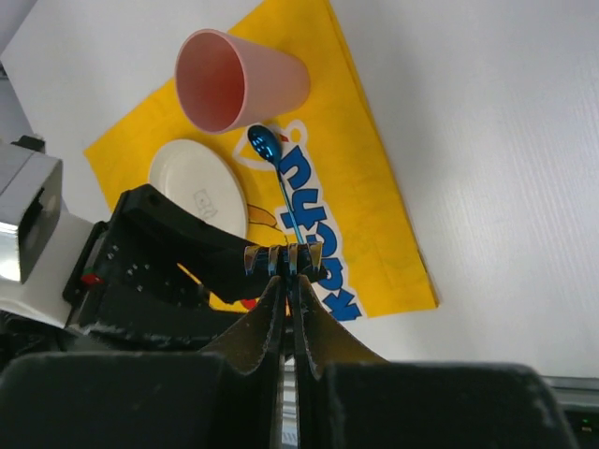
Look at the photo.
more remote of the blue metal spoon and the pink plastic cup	The blue metal spoon
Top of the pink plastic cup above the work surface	12.9 centimeters
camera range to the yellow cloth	41.8 centimeters
